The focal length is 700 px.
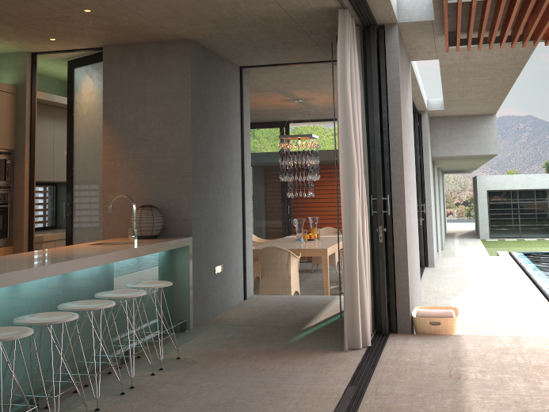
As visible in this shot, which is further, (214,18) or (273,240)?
(273,240)

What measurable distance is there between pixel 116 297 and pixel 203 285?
2468 mm

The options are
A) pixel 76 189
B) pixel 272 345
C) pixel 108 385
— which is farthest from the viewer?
pixel 76 189

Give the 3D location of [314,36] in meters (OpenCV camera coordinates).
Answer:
(0.42, -1.78, 7.19)

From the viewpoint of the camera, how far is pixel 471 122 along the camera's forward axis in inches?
622

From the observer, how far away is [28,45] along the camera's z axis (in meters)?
7.38

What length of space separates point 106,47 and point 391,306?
399cm

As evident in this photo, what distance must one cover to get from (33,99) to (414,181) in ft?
14.9

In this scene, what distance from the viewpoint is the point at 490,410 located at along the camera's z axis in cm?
443

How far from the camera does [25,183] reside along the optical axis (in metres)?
7.73

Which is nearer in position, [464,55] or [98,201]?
[98,201]

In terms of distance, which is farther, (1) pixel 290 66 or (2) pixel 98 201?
(1) pixel 290 66

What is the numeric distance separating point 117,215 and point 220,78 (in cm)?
200

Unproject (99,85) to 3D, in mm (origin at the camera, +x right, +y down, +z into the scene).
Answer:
(-1963, -1341, 7794)

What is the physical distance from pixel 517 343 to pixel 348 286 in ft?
5.11

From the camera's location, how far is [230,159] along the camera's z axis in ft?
27.9

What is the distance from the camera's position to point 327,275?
10625mm

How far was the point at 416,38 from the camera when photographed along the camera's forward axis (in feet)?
24.3

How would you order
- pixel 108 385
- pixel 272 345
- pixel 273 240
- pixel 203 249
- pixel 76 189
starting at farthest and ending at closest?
pixel 273 240 > pixel 76 189 > pixel 203 249 > pixel 272 345 > pixel 108 385

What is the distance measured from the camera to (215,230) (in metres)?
7.96

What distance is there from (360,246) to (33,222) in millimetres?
3792

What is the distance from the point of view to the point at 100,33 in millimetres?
6890

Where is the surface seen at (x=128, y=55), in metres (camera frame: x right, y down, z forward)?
(-1.56, -1.61, 7.38)
